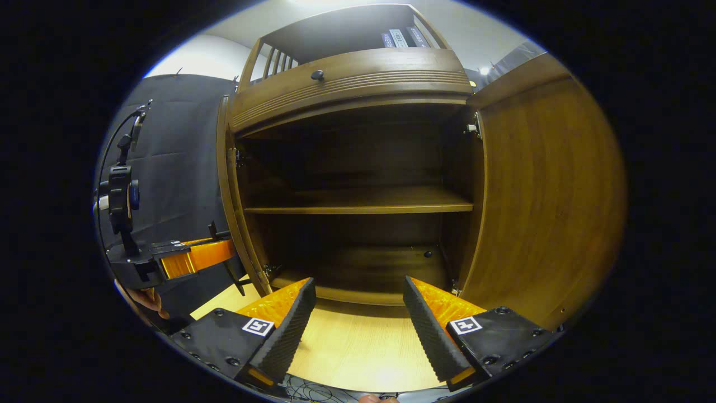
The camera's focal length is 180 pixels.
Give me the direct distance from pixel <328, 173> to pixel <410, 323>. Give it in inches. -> approx. 25.5 in
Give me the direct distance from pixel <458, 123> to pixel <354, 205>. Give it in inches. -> approx. 12.4 in
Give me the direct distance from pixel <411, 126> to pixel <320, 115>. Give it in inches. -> approx. 14.6 in
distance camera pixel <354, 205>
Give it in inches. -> approx. 14.4 in
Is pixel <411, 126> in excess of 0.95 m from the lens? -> nope
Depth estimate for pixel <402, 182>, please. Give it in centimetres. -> approx. 62.0 cm
